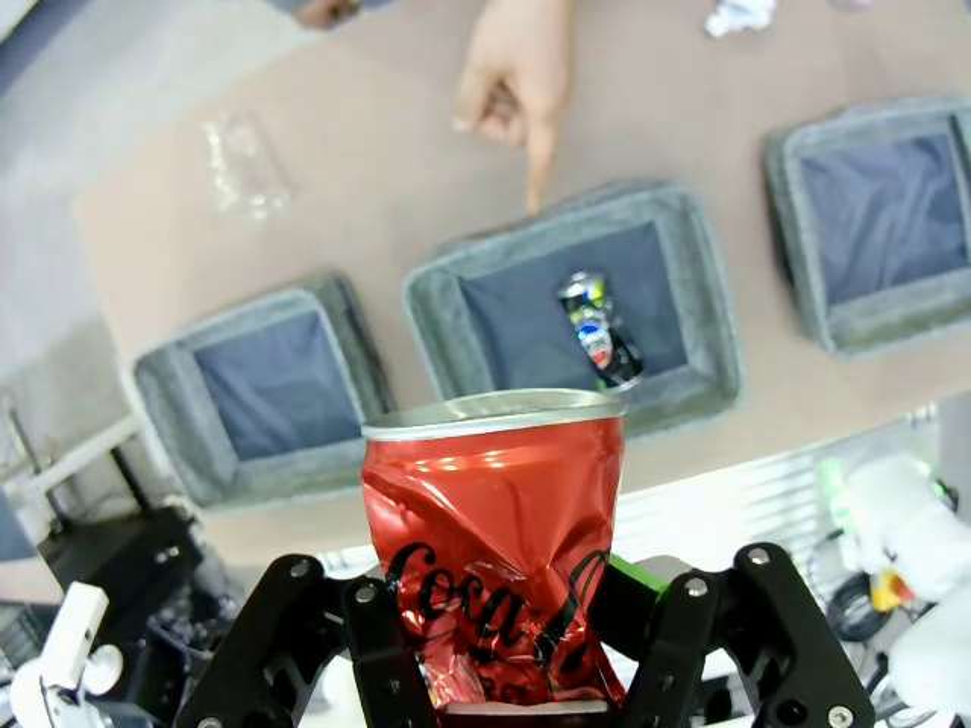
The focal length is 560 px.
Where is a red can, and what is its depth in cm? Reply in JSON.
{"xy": [490, 489], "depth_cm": 10.2}
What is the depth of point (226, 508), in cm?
63.4
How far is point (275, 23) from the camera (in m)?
1.301
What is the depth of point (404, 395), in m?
0.626
